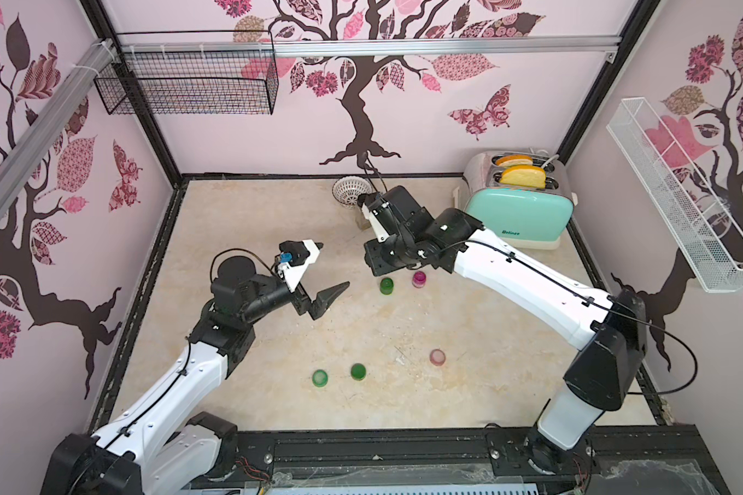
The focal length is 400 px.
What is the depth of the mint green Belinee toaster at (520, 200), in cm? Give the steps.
Edges: (466, 200), (573, 200)
Real span ≈ 24.7 cm
Span in the image = 573 - 466 = 107 px
Depth = focal length · real span / span in the image = 400 · 24.7 / 107 = 92.3 cm
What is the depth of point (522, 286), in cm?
49.3
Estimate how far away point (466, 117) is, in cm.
112.7
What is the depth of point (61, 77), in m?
0.779
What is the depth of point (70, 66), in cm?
80.8
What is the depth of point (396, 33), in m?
0.940
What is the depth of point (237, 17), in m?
0.904
